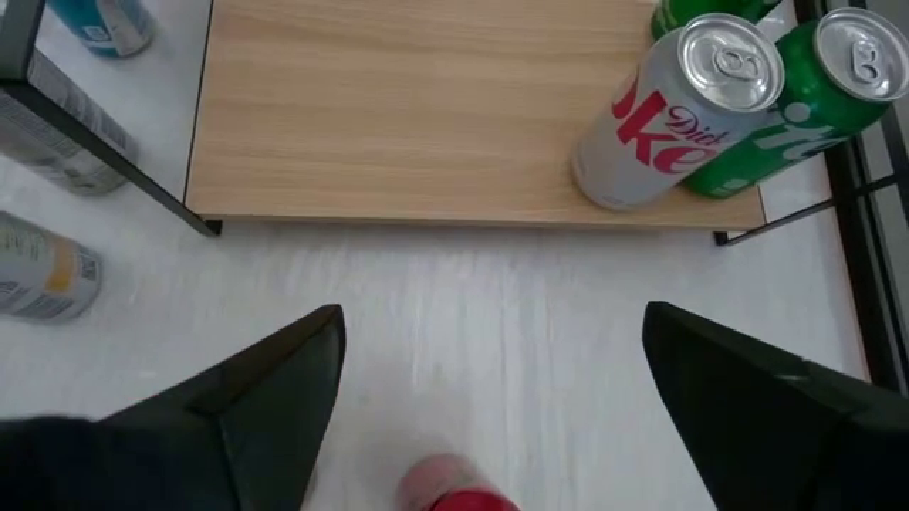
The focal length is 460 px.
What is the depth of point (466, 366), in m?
0.32
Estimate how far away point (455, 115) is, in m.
0.32
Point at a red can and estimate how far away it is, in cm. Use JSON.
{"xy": [443, 484], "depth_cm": 22.5}
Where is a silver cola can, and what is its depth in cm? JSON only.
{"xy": [699, 92], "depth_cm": 20.8}
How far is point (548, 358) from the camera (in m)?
0.33
